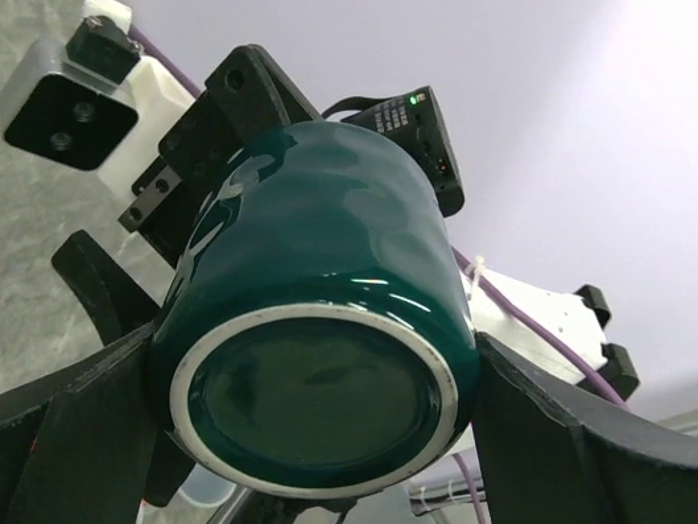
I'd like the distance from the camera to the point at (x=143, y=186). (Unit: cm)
23.0cm.
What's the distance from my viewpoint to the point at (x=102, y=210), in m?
0.613m.
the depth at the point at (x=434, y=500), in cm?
90.9cm.
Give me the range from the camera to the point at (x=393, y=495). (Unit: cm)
88.7cm.
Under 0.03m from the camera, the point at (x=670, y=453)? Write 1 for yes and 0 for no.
0
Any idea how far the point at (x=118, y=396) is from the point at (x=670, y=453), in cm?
10.0cm.
